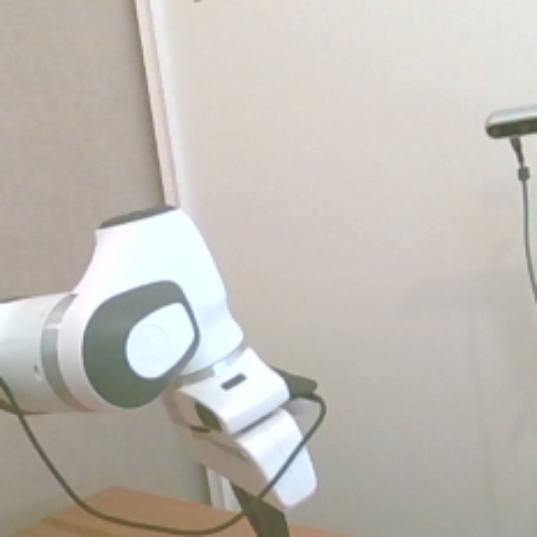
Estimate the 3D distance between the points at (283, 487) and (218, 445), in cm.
9.5
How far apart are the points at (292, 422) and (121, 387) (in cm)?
14.7
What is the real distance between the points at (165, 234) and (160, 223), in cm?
0.9
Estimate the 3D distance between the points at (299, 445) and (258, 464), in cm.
3.8
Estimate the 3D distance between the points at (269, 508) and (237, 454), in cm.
7.8
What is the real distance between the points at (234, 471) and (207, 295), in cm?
16.1
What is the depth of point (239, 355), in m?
0.757
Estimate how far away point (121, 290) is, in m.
0.674
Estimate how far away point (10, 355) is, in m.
0.706
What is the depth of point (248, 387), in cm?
73.2
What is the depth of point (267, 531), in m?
0.833
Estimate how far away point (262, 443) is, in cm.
72.1
